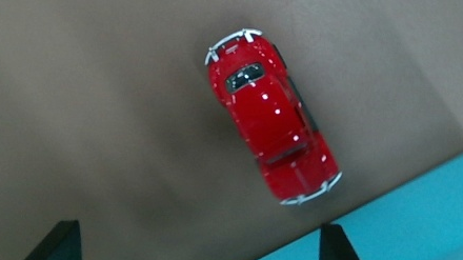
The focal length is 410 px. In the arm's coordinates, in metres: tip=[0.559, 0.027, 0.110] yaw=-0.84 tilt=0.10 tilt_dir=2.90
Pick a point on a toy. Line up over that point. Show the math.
Toy: at (253, 84)
Where the gripper would land: (227, 143)
Error right in the image ~ 0.018 m
Error up in the image ~ 0.047 m
Image right, in the arm's axes = (cos(yaw), sin(yaw)) = (cos(-0.84), sin(-0.84)) = (0.667, -0.745)
Image up, in the arm's axes = (-sin(yaw), cos(yaw)) = (0.745, 0.667)
Move = error right * image right + error up * image up = 0.018 * (0.667, -0.745) + 0.047 * (0.745, 0.667) = (0.047, 0.018) m
New position = tip + move = (0.559, 0.027) + (0.047, 0.018) = (0.606, 0.045) m
Distance to move = sqrt(0.047**2 + 0.018**2) = 0.050 m
Lined up before moving (within 0.02 m)? 0.050 >= 0.02, so no
